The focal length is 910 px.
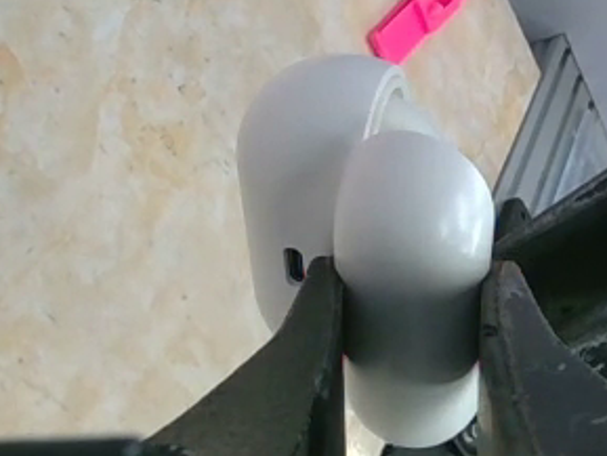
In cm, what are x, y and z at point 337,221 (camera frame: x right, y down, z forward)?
(0.5, -0.1, 13.2)

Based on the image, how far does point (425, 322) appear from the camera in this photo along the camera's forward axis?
13.0cm

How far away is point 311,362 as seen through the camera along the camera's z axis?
0.104 meters

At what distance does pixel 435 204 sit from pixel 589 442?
0.166ft

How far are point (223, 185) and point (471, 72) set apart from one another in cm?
28.3

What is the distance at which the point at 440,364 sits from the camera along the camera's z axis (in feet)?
0.438

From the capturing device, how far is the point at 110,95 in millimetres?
385

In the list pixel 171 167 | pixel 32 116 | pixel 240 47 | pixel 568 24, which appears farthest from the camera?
pixel 568 24

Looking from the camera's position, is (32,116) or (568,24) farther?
(568,24)

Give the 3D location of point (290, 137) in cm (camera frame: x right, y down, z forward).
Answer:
(-0.2, -1.4, 14.4)

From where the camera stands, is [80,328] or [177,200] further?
[177,200]

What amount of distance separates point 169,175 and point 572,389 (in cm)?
32.6

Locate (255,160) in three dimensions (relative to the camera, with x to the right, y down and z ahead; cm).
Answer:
(-0.7, -1.1, 15.1)

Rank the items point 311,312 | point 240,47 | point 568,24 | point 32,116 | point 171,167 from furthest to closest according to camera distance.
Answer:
point 568,24 → point 240,47 → point 171,167 → point 32,116 → point 311,312

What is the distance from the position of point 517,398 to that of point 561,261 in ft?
0.268

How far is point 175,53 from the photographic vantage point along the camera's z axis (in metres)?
0.417

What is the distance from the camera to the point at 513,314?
11.9 centimetres

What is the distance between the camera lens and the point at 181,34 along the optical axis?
1.384ft

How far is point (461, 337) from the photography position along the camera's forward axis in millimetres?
133

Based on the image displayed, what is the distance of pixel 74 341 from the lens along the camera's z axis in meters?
0.358

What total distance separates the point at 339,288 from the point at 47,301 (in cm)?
23.9

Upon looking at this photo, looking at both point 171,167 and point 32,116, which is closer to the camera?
point 32,116

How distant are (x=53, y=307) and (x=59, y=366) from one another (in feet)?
0.071
